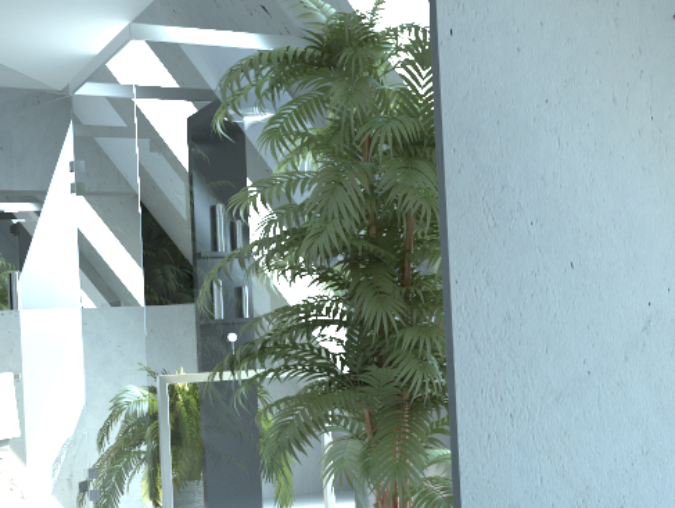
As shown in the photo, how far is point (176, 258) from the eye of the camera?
2191 mm

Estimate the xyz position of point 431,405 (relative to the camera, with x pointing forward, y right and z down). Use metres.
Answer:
(2.36, 0.18, 0.29)

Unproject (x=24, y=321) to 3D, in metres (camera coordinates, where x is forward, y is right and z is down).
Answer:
(2.08, -0.51, 0.11)

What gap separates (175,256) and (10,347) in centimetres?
31

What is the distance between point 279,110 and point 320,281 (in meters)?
0.32

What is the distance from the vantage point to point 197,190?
222 centimetres

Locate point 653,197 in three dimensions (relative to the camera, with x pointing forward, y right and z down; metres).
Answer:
(2.60, 0.68, -0.12)

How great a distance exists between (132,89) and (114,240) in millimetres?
264

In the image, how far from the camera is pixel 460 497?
7.73 ft

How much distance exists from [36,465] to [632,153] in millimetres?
1357

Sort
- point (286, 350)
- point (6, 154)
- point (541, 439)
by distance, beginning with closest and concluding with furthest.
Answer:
point (6, 154), point (286, 350), point (541, 439)

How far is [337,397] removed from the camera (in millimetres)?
2288

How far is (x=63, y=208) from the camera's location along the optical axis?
83.6 inches

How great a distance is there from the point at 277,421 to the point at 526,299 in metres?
0.57

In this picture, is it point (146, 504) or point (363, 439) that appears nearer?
point (146, 504)

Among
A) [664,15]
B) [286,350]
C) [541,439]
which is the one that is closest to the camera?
[286,350]

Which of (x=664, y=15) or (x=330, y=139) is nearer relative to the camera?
(x=330, y=139)

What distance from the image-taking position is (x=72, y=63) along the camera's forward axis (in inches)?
84.7

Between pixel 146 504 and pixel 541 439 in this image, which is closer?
pixel 146 504

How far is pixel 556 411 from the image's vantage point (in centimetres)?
246

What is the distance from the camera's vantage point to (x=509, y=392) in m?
2.42

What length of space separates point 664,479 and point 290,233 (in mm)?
976

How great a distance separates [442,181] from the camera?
2.41 meters
